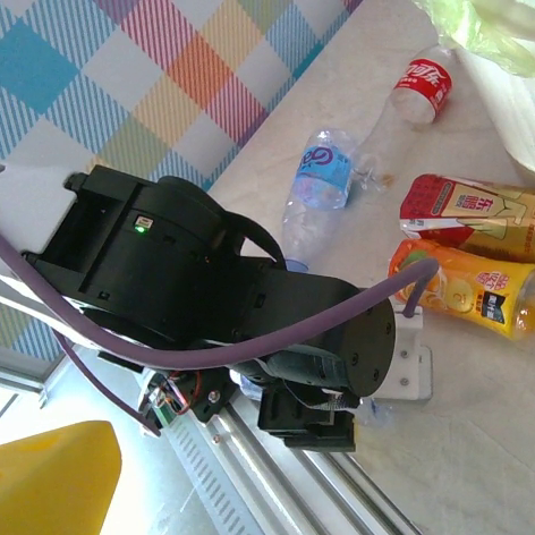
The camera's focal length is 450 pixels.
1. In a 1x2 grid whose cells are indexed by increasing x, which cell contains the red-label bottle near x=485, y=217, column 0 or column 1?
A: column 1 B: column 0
A
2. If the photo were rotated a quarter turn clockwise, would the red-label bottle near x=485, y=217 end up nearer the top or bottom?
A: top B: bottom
B
